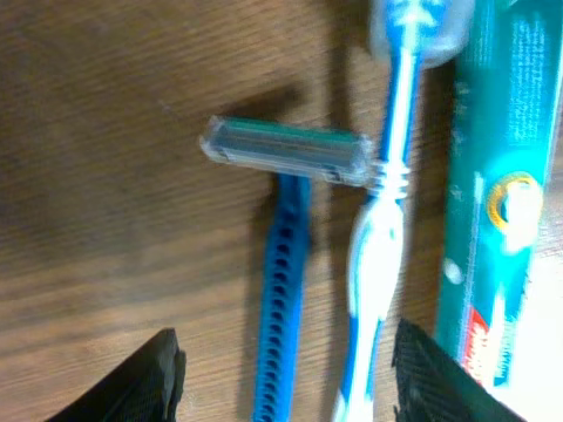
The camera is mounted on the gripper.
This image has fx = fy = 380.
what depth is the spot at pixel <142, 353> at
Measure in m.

0.076

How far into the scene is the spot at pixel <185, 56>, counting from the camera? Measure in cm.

10.3

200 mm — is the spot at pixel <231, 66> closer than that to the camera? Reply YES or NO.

YES.

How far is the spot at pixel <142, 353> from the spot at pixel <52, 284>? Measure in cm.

6.6

